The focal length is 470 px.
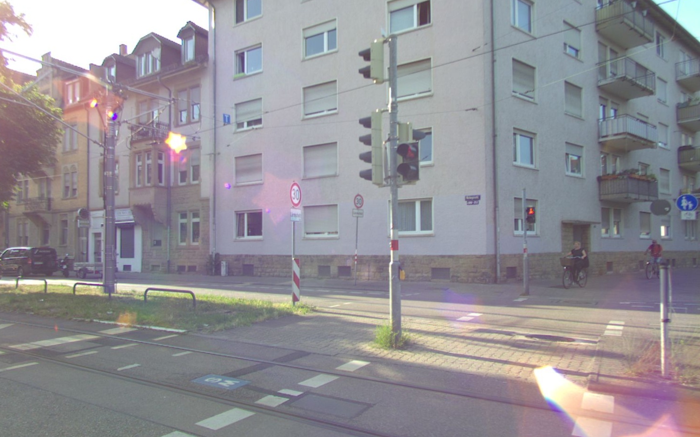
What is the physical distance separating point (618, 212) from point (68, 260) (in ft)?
117

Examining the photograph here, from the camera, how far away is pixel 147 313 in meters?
10.2

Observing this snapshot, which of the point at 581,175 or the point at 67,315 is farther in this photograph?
the point at 581,175

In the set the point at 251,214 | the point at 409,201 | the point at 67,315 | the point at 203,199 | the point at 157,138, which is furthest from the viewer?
the point at 157,138

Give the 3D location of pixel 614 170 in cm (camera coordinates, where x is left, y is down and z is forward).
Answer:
(-1495, -264, 2837)

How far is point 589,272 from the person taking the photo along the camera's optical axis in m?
18.6

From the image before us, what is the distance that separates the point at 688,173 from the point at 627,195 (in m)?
14.9

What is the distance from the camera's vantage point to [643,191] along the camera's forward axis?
2601 centimetres

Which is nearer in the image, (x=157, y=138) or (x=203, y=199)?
(x=203, y=199)

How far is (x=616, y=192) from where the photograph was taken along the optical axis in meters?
25.1

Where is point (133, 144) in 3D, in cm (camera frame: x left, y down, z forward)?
(1407, -468, 2958)

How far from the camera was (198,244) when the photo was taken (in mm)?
26046

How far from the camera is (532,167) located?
2161 centimetres

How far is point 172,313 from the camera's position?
33.4 feet

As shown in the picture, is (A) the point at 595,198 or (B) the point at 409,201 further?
(A) the point at 595,198

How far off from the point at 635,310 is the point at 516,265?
814cm

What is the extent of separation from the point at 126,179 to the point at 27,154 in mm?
12335

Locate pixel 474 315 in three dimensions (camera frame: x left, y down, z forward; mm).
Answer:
(-2758, 2105, 10794)

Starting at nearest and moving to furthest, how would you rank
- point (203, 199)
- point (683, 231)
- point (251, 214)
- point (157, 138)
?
point (251, 214)
point (203, 199)
point (157, 138)
point (683, 231)

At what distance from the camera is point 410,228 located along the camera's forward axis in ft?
68.4

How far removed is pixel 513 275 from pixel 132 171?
22142 millimetres

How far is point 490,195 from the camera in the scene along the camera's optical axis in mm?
19070

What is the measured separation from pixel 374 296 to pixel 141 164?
1842 cm
